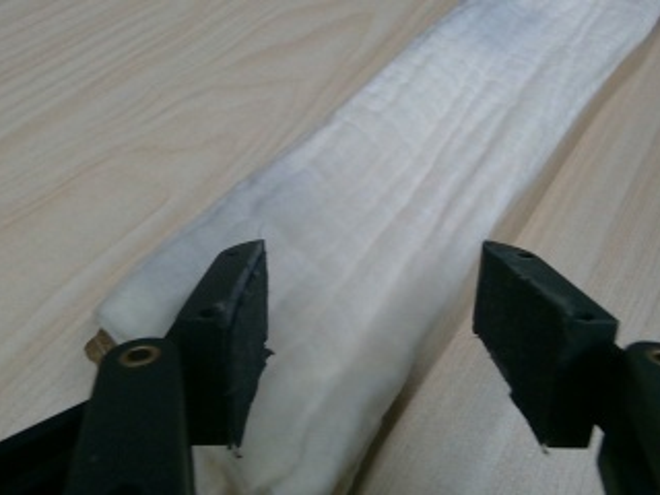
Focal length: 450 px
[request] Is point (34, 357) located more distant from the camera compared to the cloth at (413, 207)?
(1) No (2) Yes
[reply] 1
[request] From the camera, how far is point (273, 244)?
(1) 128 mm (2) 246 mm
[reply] 1
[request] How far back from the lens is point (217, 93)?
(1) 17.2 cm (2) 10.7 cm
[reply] 1
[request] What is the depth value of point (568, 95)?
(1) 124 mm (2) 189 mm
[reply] 2
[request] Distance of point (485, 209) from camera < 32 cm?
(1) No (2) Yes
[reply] 2
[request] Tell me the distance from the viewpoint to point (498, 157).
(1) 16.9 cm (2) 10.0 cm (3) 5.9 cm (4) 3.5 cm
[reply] 1
